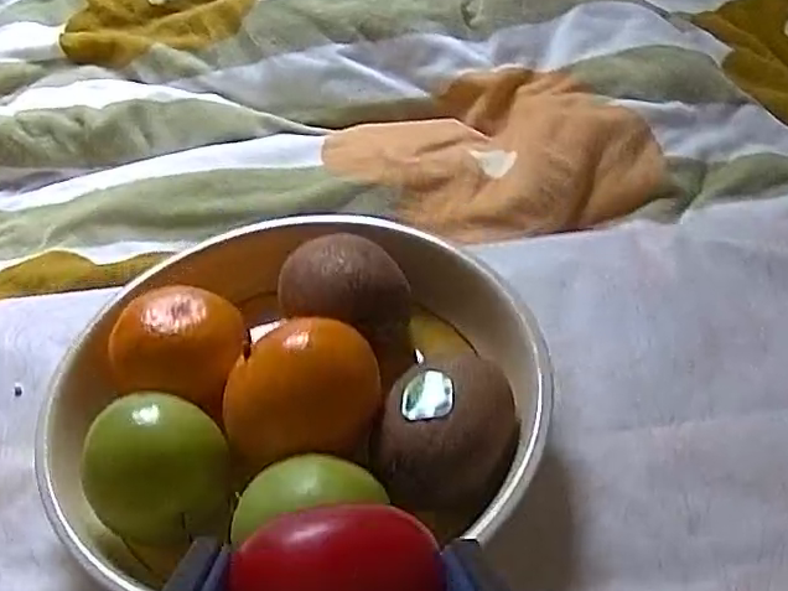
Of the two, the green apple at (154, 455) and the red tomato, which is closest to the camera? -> the red tomato
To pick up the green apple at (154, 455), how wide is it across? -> ~54 mm
